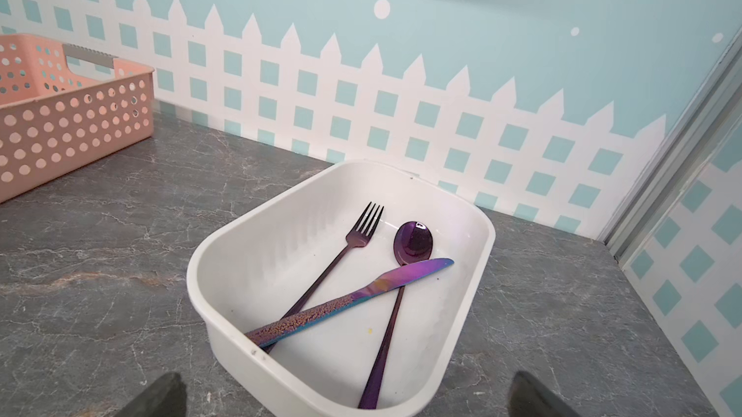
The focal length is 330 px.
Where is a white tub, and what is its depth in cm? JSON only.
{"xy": [254, 266], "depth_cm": 26.8}
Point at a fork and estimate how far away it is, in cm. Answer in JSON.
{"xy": [359, 235], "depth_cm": 35.2}
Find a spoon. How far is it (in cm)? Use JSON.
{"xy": [415, 237], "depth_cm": 33.5}
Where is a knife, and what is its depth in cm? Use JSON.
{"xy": [385, 280], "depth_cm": 29.8}
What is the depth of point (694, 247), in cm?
37.4
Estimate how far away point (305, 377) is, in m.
0.222
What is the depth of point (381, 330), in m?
0.265
